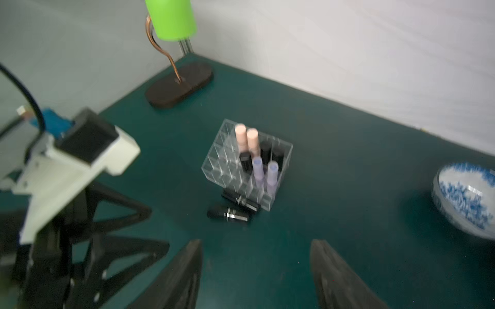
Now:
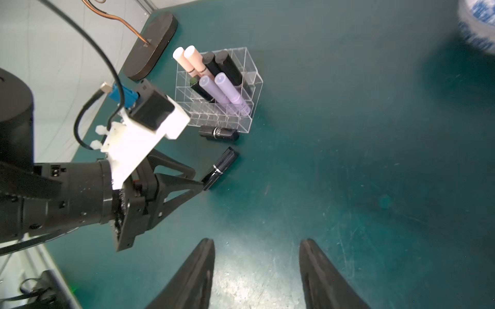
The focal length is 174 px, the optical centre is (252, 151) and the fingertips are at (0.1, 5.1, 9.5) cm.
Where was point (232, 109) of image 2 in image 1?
[263, 186]
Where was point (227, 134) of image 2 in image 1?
[252, 206]
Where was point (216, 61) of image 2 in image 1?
[273, 152]
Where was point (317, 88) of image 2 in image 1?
[332, 193]
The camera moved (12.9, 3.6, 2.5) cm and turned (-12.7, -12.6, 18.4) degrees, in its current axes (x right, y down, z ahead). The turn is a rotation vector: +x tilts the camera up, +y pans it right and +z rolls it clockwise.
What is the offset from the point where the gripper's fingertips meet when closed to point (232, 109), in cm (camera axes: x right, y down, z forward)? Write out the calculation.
Match in image 1: (263, 186)
Lens distortion: small
With the camera's turn undone = (263, 186) rotated by (12.7, 12.6, -18.4) degrees = (306, 136)
Shift in x = 306 − 232 = 74 px
Pixels from centre = 306 − 252 = 54 px
Depth = (focal length × move right − pixels from centre × move ahead) / shift = (174 × 12.9 − 54 × 2.5) / 74 = (2244.6 − 135) / 74 = 2109.6 / 74 = 28.5 cm
Right of the camera ≈ -3.1 cm
Down from the camera ≈ -6.3 cm
Offset = (right, down, depth) − fingertips = (-3.1, -6.3, 28.5) − (0.1, 5.1, 9.5) = (-3.2, -11.4, 19.0) cm
Is that point where the fingertips would close? no
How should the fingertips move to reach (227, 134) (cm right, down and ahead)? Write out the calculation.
Match in image 1: (252, 206)
Lens distortion: small
With the camera's turn undone = (252, 206) rotated by (12.7, 12.6, -18.4) degrees = (301, 158)
Shift in x = 301 − 227 = 74 px
Pixels from centre = 301 − 252 = 49 px
Depth = (focal length × move right − pixels from centre × move ahead) / shift = (174 × 12.9 − 49 × 2.5) / 74 = (2244.6 − 122.5) / 74 = 2122.1 / 74 = 28.7 cm
Right of the camera ≈ -4.1 cm
Down from the camera ≈ -2.6 cm
Offset = (right, down, depth) − fingertips = (-4.1, -2.6, 28.7) − (0.1, 5.1, 9.5) = (-4.2, -7.7, 19.2) cm
Is that point where the fingertips would close? no
